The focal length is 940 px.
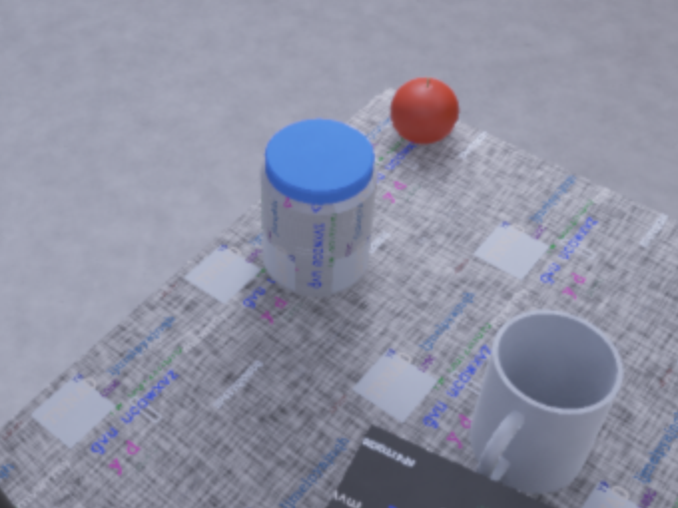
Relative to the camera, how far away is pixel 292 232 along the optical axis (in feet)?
2.35

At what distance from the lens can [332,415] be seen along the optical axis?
27.74 inches

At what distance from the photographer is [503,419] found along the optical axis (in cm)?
63.1

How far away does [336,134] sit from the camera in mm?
722

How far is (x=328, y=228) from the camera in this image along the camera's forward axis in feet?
2.32

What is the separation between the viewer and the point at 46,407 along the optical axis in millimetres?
693

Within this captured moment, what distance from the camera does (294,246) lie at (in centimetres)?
72.6

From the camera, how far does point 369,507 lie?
0.58m

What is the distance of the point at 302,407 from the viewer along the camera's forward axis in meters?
0.71
